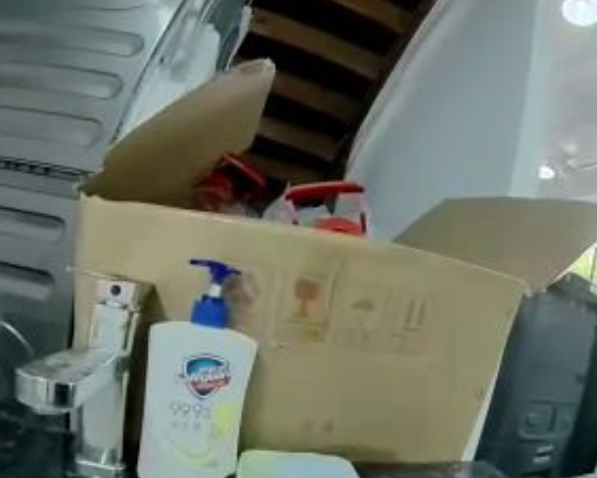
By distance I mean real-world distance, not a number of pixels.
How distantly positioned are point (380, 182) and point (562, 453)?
1561 millimetres

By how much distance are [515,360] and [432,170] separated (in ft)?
2.469

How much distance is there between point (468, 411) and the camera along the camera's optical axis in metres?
0.354

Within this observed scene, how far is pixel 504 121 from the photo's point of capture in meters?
0.812

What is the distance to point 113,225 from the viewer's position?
0.320 meters

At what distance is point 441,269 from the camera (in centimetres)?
33.5

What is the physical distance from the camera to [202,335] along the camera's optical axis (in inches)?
10.60

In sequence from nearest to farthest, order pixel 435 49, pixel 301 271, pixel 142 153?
pixel 301 271
pixel 142 153
pixel 435 49

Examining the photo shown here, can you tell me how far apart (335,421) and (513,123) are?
0.884m

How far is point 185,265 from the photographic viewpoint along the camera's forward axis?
1.051 feet

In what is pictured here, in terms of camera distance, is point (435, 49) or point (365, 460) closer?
point (365, 460)

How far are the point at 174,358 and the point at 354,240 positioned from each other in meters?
0.200

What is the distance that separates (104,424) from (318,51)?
185.7 centimetres

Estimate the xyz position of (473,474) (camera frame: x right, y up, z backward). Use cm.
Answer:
(23.0, -32.1, -31.2)

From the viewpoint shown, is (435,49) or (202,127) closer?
(202,127)

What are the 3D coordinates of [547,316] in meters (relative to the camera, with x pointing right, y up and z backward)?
(0.786, -0.206, -0.801)

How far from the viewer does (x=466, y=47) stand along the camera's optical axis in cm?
120.7

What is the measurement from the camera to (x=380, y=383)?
1.094 feet

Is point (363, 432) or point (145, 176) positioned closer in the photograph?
point (363, 432)

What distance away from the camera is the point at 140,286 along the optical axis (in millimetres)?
285

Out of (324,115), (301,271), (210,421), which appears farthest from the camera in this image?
(324,115)

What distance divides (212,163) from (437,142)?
35.13 inches

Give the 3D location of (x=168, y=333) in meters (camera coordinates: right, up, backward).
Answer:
(-0.111, -0.072, -0.264)
